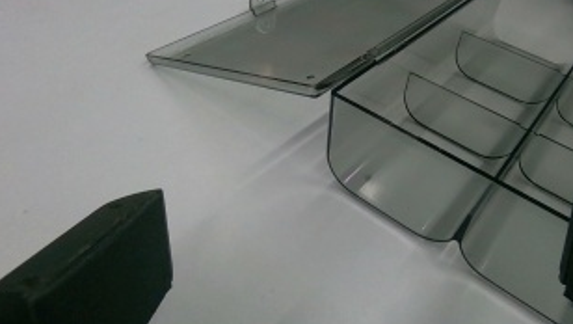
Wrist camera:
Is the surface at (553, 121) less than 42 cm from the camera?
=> Yes.
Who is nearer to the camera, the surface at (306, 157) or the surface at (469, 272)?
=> The surface at (469, 272).
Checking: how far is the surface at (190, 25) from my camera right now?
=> Roughly 26.9 cm.
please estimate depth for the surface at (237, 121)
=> Roughly 20.4 cm.
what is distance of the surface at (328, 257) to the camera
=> Roughly 15.1 cm.
